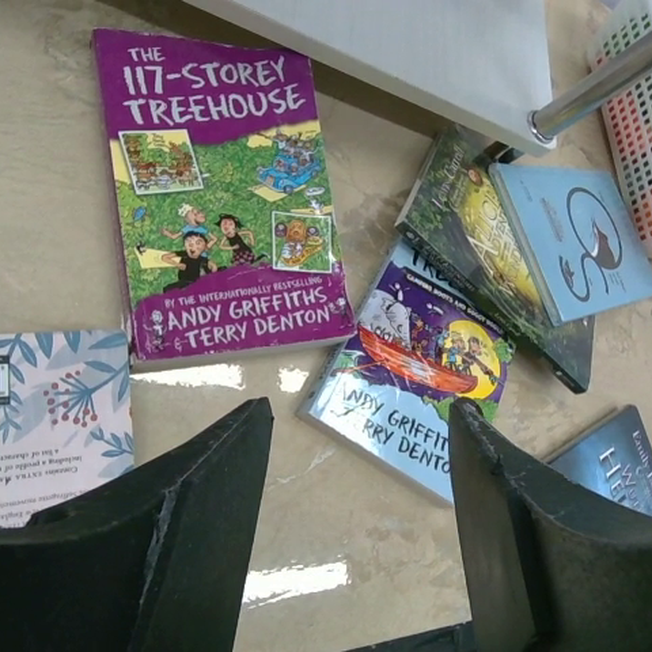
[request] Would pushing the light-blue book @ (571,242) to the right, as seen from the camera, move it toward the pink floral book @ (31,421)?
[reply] no
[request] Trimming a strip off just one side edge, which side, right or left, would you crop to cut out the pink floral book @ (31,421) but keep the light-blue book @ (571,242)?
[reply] left
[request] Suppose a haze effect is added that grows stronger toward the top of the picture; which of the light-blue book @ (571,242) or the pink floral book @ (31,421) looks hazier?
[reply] the light-blue book
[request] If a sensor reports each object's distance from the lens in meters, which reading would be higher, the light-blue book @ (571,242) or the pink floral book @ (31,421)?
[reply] the light-blue book
